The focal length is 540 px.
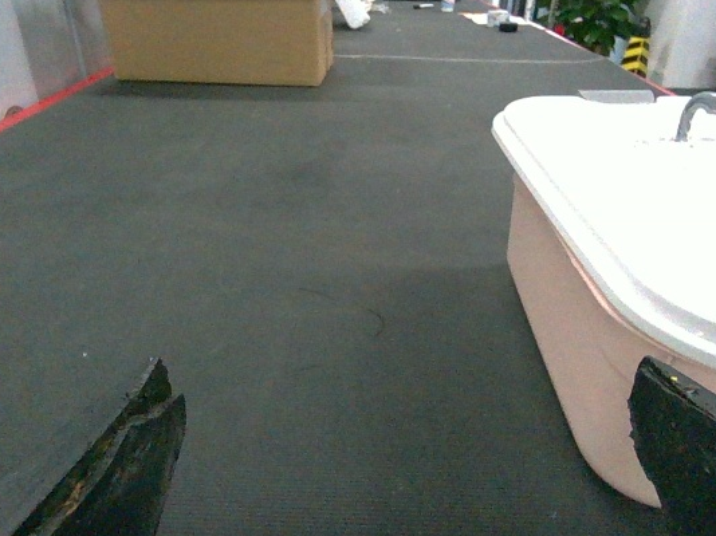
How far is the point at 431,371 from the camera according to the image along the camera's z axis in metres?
0.414

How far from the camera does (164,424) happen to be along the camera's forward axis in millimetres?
91

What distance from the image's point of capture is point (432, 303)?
487 mm

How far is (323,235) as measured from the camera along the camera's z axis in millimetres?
600

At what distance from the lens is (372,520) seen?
315 millimetres

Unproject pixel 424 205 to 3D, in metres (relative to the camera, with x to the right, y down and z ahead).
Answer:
(0.081, -0.077, 0.668)

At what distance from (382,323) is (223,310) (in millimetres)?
141

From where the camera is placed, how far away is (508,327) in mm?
459

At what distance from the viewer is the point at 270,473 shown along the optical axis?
339mm

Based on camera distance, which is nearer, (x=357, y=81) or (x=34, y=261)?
(x=34, y=261)

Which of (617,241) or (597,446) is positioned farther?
(597,446)

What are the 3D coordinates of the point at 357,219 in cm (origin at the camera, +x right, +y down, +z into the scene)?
(-0.1, -5.8, 63.5)

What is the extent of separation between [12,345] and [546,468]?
0.414 metres

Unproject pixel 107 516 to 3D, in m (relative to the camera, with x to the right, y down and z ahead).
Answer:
(-0.035, 0.035, 0.076)

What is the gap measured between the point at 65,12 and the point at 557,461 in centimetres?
128.8

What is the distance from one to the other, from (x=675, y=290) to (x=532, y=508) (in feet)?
0.538

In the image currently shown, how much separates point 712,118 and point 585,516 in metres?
0.316

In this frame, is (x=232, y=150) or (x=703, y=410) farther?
(x=232, y=150)

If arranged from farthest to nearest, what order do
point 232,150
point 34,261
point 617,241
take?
point 232,150, point 34,261, point 617,241

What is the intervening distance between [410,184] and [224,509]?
19.84 inches

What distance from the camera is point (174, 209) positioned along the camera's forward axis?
2.134 ft

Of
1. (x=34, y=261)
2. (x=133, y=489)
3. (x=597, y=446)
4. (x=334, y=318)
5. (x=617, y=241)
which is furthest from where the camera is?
(x=34, y=261)

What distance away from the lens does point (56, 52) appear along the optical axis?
1.118 metres
